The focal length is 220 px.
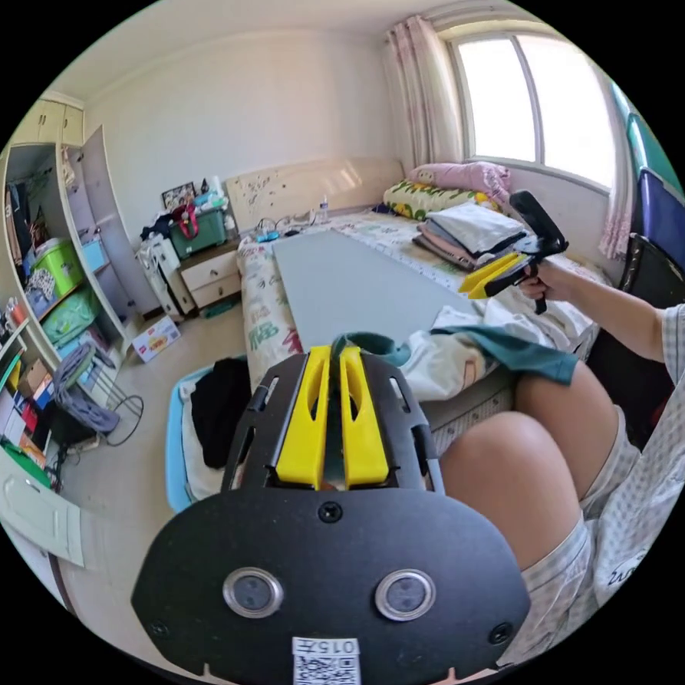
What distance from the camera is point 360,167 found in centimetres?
191.4

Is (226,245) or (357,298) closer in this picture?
(357,298)

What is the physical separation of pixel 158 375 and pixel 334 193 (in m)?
2.294

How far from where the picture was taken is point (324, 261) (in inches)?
35.04

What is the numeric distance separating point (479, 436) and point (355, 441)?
0.187m

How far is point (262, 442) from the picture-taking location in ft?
0.222

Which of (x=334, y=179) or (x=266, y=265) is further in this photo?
(x=334, y=179)

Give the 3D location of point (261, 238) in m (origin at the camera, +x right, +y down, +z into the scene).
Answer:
(-0.616, -0.798, 1.478)

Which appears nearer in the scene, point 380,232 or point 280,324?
point 280,324

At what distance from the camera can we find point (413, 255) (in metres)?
0.852

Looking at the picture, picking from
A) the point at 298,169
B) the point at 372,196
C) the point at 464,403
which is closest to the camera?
the point at 464,403

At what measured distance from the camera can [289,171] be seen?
168.7 centimetres

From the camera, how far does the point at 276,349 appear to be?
48.7 centimetres

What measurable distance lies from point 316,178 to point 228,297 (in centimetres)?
147.5

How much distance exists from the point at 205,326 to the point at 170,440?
1239 millimetres

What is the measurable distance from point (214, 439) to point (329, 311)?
19.17 inches

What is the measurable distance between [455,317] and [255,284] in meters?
0.776

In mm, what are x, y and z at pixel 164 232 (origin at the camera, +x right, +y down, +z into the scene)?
(-1444, -906, 1247)

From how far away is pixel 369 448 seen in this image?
6.7 centimetres

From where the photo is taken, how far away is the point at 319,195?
189.7 centimetres

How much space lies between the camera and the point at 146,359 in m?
1.265

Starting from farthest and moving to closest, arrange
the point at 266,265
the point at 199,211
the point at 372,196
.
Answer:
the point at 372,196, the point at 199,211, the point at 266,265

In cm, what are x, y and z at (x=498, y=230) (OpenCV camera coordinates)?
(59.1, -41.9, 62.0)
